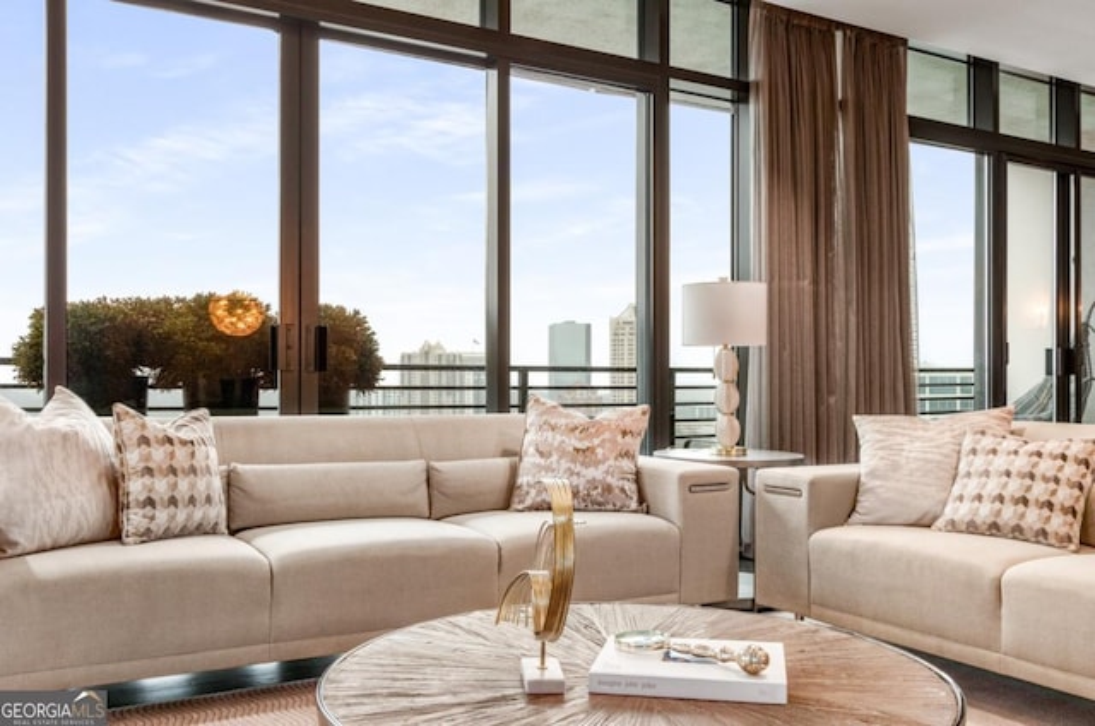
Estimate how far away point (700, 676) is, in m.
1.810
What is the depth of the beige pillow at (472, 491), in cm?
379.7
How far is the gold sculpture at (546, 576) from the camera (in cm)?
180.7
